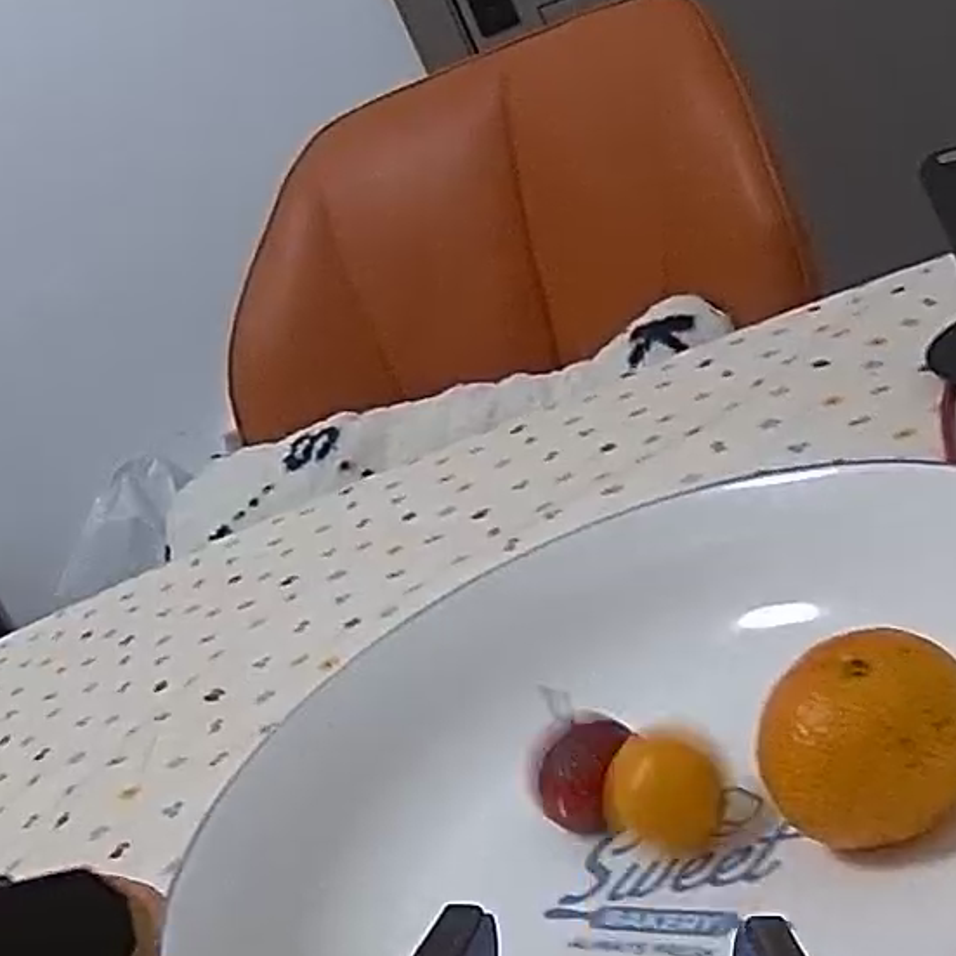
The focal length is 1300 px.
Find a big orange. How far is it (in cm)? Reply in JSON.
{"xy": [875, 726], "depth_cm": 22.2}
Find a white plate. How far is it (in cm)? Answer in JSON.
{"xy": [382, 804], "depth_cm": 29.9}
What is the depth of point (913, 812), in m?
0.224
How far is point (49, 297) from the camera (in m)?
1.738
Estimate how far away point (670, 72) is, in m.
0.748
